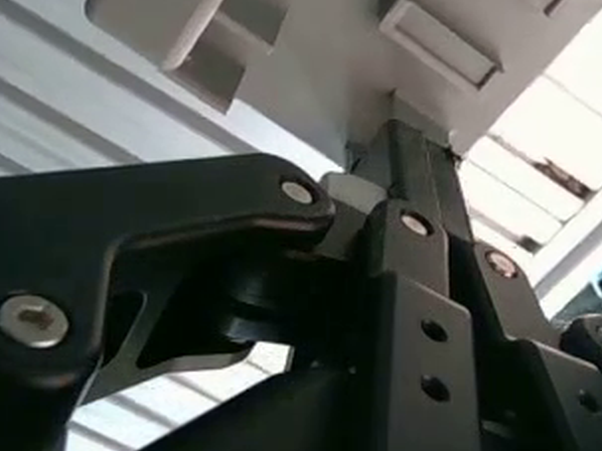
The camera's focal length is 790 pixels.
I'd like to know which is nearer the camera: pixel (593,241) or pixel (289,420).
pixel (289,420)

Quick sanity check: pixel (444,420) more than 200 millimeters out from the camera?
no

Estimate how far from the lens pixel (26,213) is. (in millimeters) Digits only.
89

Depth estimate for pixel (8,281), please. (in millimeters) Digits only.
80

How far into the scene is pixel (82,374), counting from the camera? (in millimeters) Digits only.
75

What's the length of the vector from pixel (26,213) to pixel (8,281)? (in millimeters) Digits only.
12

